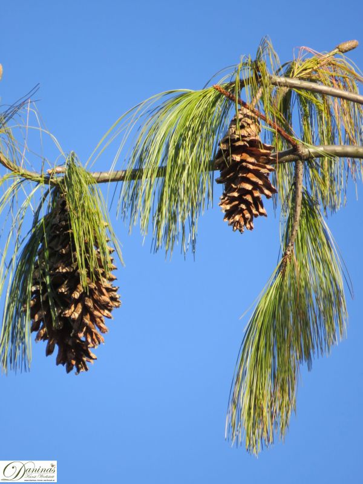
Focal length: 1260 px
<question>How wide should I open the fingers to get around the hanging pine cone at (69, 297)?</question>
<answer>Something like 0.3 ft.</answer>
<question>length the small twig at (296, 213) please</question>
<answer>Looks like 0.5 ft.</answer>
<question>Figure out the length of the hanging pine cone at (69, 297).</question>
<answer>close to 0.6 ft</answer>
